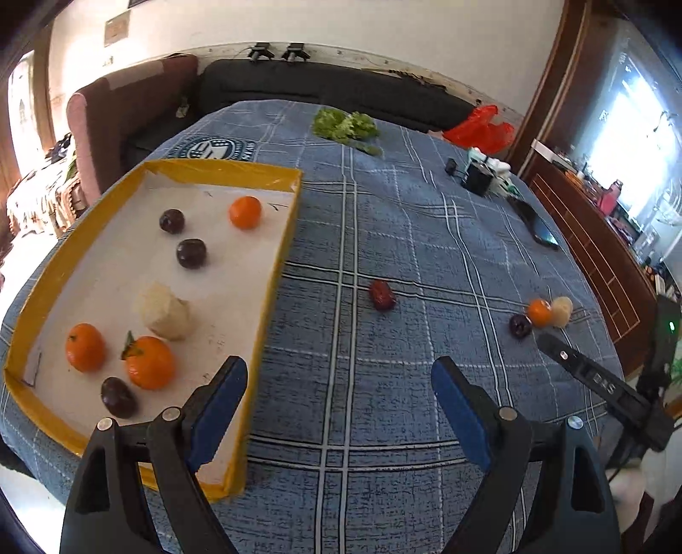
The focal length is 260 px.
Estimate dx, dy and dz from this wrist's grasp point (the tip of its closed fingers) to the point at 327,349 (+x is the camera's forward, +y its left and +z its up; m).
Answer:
(0.066, 0.009, -0.013)

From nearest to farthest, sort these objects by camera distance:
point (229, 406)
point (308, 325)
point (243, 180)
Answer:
1. point (229, 406)
2. point (308, 325)
3. point (243, 180)

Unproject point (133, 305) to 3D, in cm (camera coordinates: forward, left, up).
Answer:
(17.4, 17.8, -1.6)

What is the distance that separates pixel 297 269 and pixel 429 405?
0.165 m

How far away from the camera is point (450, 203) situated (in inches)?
13.85

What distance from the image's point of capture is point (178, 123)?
40.28 inches

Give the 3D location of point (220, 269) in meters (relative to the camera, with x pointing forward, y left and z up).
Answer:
(0.219, 0.108, 0.015)

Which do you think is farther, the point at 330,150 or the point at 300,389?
the point at 330,150

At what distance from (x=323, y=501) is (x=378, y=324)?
14.7cm

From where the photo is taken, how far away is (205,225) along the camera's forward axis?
9.81 inches

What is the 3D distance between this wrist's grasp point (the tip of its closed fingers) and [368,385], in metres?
0.069

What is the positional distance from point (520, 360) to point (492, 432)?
0.223m

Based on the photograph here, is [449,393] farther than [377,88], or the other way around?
[377,88]

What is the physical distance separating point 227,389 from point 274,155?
1.212 ft

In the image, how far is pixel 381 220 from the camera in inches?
12.40

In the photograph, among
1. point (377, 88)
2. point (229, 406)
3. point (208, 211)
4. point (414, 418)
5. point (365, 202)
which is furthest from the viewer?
point (377, 88)

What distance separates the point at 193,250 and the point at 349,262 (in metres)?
0.149

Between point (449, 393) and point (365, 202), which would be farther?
point (365, 202)

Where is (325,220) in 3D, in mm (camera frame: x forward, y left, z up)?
(295, 17, 76)

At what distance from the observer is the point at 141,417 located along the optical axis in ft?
0.404

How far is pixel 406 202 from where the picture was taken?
0.364m

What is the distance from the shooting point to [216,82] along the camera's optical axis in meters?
1.069

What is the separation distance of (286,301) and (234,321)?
0.047m

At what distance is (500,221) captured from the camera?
40.0 cm

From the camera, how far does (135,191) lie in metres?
0.249

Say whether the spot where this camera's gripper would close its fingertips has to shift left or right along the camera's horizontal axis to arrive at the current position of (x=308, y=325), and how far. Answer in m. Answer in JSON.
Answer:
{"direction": "left", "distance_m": 0.025}

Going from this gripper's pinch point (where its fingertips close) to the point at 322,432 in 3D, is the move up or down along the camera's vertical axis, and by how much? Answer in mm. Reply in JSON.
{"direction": "down", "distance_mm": 63}
